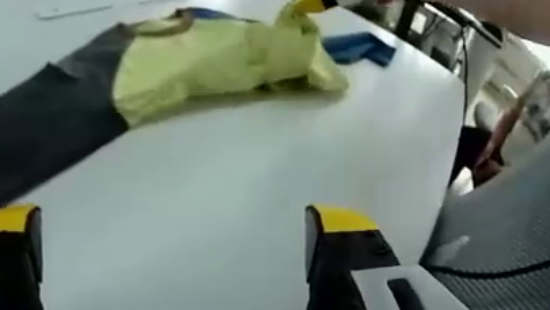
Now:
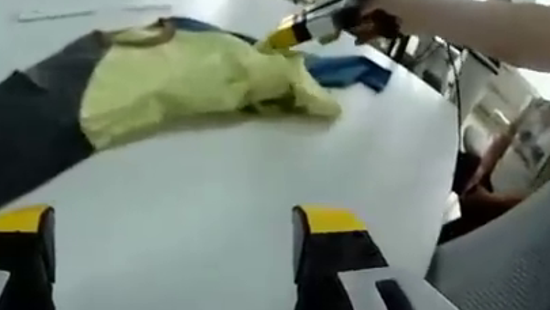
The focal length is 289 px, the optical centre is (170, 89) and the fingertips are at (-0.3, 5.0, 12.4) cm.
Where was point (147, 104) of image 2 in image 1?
[173, 86]
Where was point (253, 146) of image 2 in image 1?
[270, 123]
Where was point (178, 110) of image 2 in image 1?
[201, 91]
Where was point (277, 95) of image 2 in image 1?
[292, 76]
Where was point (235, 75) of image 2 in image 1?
[253, 57]
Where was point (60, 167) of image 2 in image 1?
[97, 144]
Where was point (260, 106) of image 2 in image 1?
[275, 86]
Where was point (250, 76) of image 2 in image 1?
[267, 58]
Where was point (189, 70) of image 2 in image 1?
[210, 54]
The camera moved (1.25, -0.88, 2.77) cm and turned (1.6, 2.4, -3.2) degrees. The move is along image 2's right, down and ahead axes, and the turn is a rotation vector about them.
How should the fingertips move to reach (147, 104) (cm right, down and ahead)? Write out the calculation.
Match in image 1: (173, 86)
Lens distortion: small
Corrected for the turn = (173, 86) rotated by (-1.6, -2.4, 3.2) degrees = (161, 94)
Parallax in x = 161 − 147 = 14 px
Pixels from centre = 161 − 170 = -9 px
Depth = (focal length × move right − pixels from centre × move ahead) / parallax = (289 × 1.25 − (-9) × 2.77) / 14 = (361.25 − (-24.93)) / 14 = 386.18 / 14 = 27.6 cm
Right of the camera = (x − centre x) × depth / focal length = (147 − 170) × 27.6 / 289 = -2.2 cm
Down from the camera = (y − centre y) × depth / focal length = (104 − 89) × 27.6 / 289 = 1.4 cm
Offset = (right, down, depth) − fingertips = (-2.2, 1.4, 27.6) − (-0.3, 5.0, 12.4) = (-1.9, -3.6, 15.2) cm
Is that point where the fingertips would close? no
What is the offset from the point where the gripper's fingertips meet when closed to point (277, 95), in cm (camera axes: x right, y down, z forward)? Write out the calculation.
Match in image 1: (292, 76)
Lens distortion: small
Corrected for the turn = (292, 76) rotated by (-1.6, -2.4, 3.2) degrees = (278, 91)
Parallax in y = 91 − 95 = -4 px, too small to triangulate
Depth ≈ 29.2 cm
Right of the camera ≈ 11.4 cm
Down from the camera ≈ 0.6 cm
Offset = (right, down, depth) − fingertips = (11.4, 0.6, 29.2) − (-0.3, 5.0, 12.4) = (11.7, -4.4, 16.8) cm
Is that point where the fingertips would close? no
